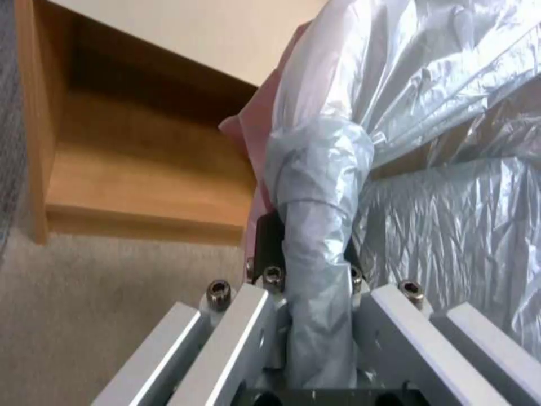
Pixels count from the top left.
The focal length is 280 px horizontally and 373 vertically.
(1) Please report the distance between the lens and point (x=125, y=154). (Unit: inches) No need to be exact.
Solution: 19 in
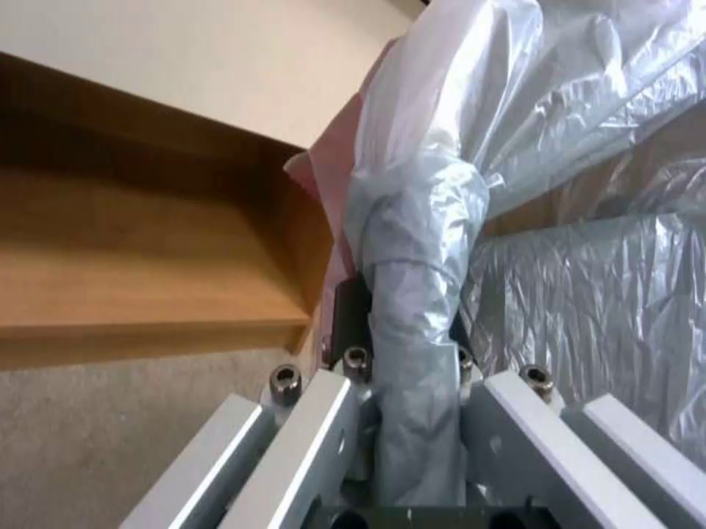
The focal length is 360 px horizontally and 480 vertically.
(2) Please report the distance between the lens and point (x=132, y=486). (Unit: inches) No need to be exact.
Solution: 15 in
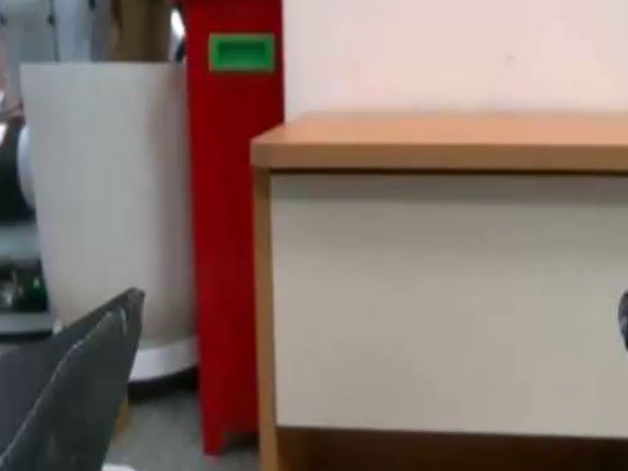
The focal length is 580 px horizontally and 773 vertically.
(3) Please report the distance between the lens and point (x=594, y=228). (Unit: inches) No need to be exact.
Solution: 15 in
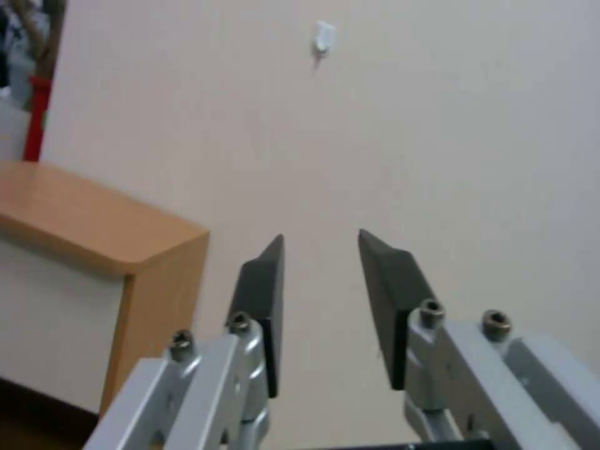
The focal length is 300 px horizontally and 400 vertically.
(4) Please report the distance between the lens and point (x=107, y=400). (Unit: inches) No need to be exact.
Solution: 15 in
